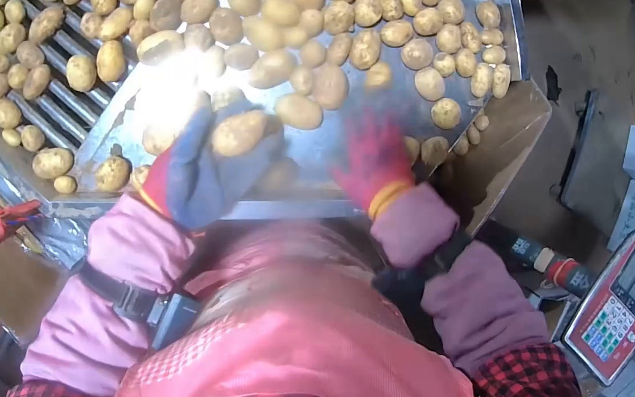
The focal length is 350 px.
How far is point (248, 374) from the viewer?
15.8 centimetres

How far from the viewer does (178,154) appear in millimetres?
314

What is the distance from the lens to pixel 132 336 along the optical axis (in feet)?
0.920

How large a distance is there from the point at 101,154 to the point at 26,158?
13.2 centimetres

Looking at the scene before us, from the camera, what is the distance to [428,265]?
14.26 inches

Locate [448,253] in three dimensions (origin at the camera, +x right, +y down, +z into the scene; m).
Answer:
(0.144, 0.060, 0.362)

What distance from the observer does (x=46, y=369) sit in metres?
0.205

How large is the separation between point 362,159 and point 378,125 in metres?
0.049

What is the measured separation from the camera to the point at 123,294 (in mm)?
280

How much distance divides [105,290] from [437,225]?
0.340 meters

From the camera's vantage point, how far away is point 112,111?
409 millimetres

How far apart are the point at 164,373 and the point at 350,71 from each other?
1.414ft

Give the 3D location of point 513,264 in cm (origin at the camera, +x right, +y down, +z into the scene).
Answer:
(90.0, 30.7, 141.2)

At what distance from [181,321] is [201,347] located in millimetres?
113

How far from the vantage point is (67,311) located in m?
0.248

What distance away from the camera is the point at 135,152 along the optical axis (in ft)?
1.434

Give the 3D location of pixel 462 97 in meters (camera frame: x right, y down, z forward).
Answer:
(0.234, -0.158, 0.511)
